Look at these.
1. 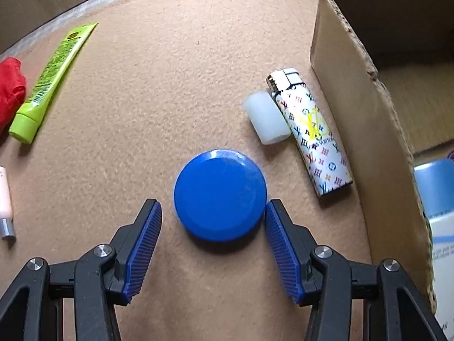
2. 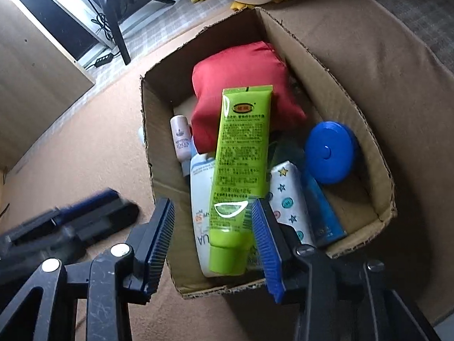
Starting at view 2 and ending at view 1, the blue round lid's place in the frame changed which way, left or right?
left
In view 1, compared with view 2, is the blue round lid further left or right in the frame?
left
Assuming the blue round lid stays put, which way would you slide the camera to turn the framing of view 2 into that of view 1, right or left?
right
